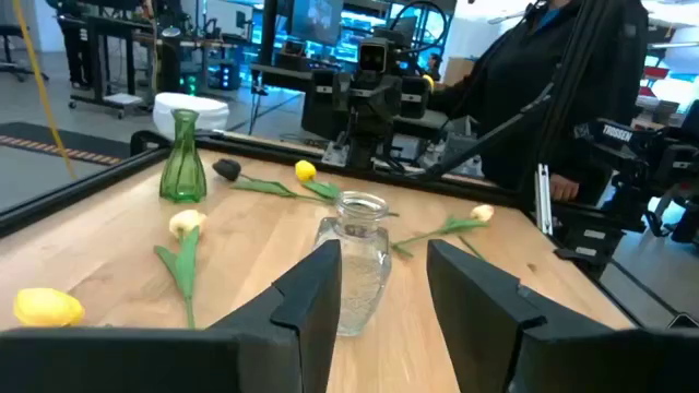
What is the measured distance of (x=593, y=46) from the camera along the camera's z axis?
2.138 feet

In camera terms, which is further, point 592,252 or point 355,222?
point 592,252

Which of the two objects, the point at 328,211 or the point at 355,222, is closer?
the point at 355,222

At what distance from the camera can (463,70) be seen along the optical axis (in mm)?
2414

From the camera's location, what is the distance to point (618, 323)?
429mm

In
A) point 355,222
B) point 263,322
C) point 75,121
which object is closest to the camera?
point 263,322

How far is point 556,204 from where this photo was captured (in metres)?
0.771

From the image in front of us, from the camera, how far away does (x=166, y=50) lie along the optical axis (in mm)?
2754

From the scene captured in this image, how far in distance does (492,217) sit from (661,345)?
2.300 ft

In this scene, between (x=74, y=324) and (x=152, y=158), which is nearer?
(x=74, y=324)

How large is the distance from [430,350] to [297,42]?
1241 mm

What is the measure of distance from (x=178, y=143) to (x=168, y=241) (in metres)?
0.156

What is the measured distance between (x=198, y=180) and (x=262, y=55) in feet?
3.196

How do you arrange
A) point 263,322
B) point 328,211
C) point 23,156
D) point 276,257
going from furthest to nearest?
point 23,156 → point 328,211 → point 276,257 → point 263,322

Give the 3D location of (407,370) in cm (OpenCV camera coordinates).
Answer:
(4.8, 14.7, 30.4)

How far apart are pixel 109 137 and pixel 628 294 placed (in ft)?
14.249

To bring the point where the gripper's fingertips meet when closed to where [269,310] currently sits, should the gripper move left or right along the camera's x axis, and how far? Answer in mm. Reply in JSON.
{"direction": "left", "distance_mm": 25}

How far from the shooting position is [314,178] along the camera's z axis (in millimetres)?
698

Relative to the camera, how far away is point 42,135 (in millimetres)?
2980

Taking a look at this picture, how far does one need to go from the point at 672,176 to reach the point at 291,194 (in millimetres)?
765

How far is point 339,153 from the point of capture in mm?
808

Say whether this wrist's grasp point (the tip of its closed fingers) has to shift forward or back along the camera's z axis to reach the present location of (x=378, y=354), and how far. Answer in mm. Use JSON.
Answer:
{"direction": "forward", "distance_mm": 206}

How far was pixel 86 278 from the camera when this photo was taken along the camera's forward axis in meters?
0.332

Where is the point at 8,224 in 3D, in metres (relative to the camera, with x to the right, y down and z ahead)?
(-0.365, 0.026, 0.371)

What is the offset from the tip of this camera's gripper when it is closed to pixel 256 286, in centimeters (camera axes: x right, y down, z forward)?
(-11.1, 7.1, 26.0)

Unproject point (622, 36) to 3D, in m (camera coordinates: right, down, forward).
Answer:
(0.553, -0.336, 0.718)

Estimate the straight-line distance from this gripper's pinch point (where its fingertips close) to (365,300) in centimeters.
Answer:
18.5
